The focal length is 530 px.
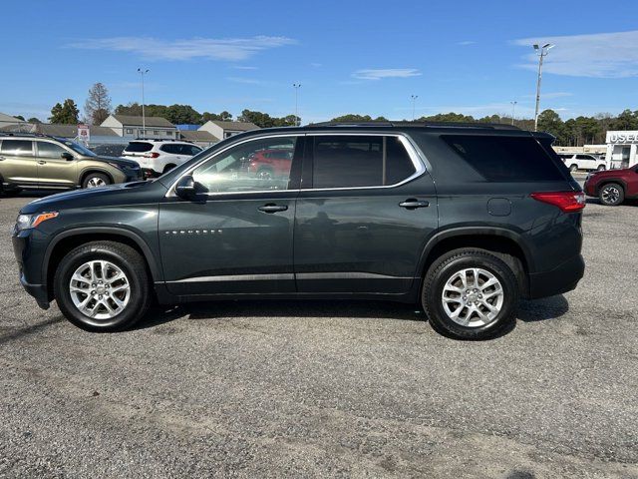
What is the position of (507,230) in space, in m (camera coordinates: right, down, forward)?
(1.58, -0.08, 4.45)

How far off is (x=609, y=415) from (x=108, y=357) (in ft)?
11.7

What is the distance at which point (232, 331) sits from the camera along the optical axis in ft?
15.5

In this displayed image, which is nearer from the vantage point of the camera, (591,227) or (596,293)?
(596,293)

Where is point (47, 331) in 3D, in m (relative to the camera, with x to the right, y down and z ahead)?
(-2.41, 0.82, 4.71)

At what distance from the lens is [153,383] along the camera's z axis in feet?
12.2

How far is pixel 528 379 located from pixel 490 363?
34cm

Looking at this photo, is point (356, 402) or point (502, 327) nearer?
point (356, 402)

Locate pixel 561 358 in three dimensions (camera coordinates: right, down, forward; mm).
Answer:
(1911, 938, 4184)

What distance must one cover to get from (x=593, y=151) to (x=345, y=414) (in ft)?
269

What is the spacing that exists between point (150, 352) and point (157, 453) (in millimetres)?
1486

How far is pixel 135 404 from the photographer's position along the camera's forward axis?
3.41m

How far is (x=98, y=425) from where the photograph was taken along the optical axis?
3.16m

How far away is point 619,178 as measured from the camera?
1580 cm

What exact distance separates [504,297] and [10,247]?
757cm

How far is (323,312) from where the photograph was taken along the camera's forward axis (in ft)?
17.2

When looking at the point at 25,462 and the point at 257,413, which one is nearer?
the point at 25,462

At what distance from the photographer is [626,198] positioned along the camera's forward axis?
1575 cm

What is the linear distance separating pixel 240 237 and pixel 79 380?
1610mm

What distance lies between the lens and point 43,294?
15.2 ft

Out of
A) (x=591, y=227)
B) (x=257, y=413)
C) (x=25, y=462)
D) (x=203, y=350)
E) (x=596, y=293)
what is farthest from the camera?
(x=591, y=227)

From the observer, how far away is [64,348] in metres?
4.33

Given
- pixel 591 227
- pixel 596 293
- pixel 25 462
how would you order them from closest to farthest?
pixel 25 462
pixel 596 293
pixel 591 227
